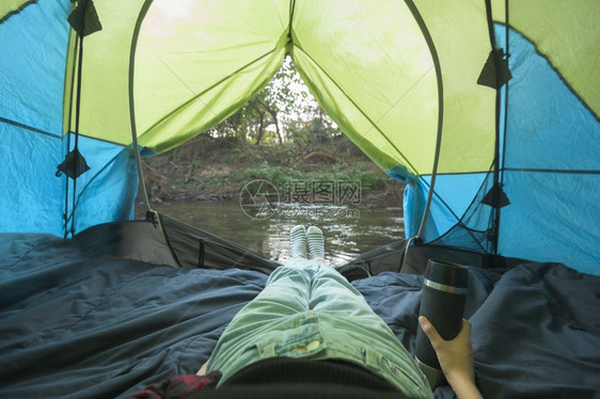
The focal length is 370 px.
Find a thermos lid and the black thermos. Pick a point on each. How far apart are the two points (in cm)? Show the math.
Thermos lid: at (446, 273), depth ≈ 61.6 cm
Black thermos: at (440, 313), depth ≈ 62.2 cm
Difference in the image plane ≈ 6.8 cm
Depth difference = 62.2 − 61.6 = 0.6 cm
Straight-line distance = √(difference in the image plane² + depth difference²) = √(6.8² + 0.6²) = 6.8 cm
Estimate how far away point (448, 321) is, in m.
0.620
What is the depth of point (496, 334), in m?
0.741
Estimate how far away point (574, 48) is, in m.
0.894
